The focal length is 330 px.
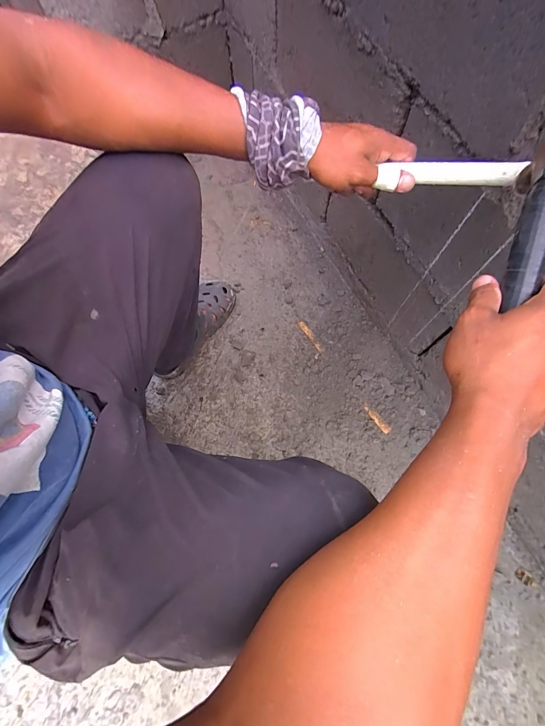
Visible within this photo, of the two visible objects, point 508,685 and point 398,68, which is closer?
point 398,68

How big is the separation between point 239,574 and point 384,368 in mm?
632

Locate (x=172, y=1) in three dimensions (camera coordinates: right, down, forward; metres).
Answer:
(-0.220, -0.792, 0.714)

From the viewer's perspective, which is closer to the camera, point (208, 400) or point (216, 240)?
point (208, 400)

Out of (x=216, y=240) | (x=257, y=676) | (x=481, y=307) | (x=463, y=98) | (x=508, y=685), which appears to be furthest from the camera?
(x=216, y=240)

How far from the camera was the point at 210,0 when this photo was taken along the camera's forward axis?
726 millimetres

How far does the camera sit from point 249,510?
0.237 meters

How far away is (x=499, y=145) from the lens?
376 millimetres

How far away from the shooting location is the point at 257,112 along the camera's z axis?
31.7 cm

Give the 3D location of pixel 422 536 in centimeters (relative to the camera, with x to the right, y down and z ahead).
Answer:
(7.9, 9.1, 17.2)

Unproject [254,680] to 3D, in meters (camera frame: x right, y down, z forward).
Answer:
(-0.008, 0.147, 0.150)

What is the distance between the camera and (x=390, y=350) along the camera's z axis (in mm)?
784

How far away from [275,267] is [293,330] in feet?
0.635

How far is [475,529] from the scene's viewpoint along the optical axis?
175 mm

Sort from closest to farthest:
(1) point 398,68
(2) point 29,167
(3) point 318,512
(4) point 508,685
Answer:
(3) point 318,512, (1) point 398,68, (4) point 508,685, (2) point 29,167

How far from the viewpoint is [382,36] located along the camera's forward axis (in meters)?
0.453

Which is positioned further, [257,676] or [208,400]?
[208,400]

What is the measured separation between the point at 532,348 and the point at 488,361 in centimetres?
2.8

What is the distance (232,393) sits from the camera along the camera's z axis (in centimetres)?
78.6

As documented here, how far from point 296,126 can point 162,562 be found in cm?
39.8

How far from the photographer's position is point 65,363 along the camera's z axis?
0.374 meters

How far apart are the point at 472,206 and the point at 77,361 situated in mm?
537

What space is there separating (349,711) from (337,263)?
859 millimetres
